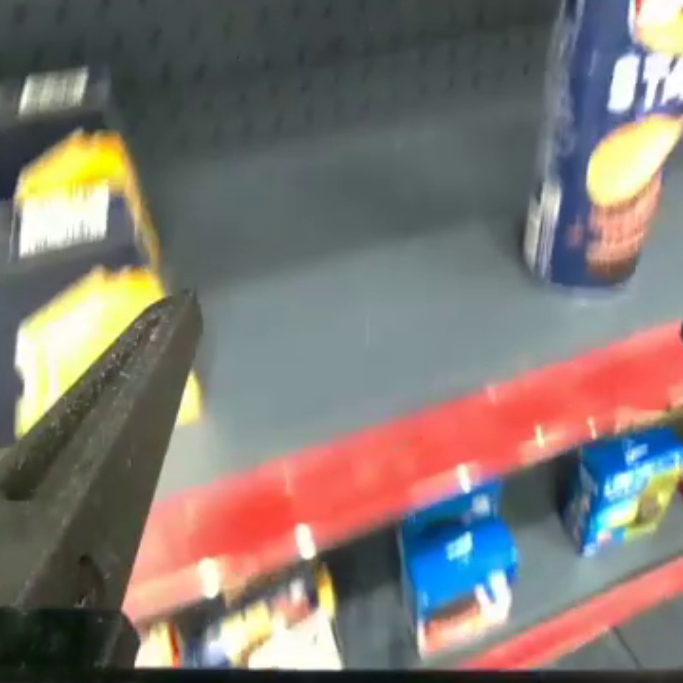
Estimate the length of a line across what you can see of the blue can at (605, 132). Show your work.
Actual size ~ 5.8 cm
Opposite edges: (547, 116), (670, 151)
Apparent size = sqrt((670 - 547)**2 + (151 - 116)**2) = 128 px
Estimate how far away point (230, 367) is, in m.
0.316
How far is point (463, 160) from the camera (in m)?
0.448
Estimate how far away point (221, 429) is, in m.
0.289
